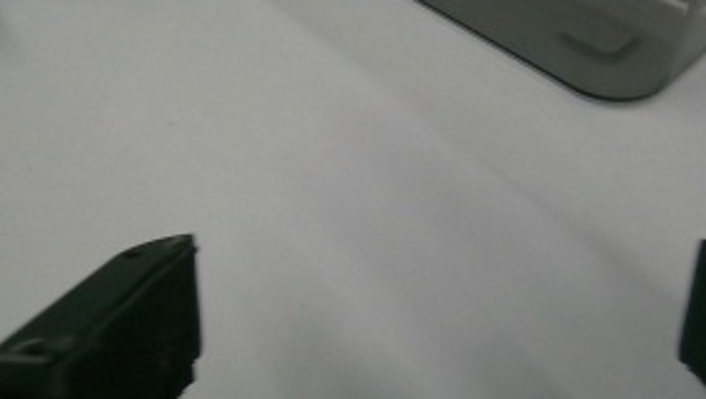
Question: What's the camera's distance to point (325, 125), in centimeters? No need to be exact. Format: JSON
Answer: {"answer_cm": 18}

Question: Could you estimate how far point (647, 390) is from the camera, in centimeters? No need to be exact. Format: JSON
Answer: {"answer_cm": 12}

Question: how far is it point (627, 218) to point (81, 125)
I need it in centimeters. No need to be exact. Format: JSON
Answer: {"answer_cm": 18}

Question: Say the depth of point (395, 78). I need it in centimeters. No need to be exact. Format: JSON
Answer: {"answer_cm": 19}

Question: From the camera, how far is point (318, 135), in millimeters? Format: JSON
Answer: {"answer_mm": 179}

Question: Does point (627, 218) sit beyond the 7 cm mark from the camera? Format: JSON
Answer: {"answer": true}

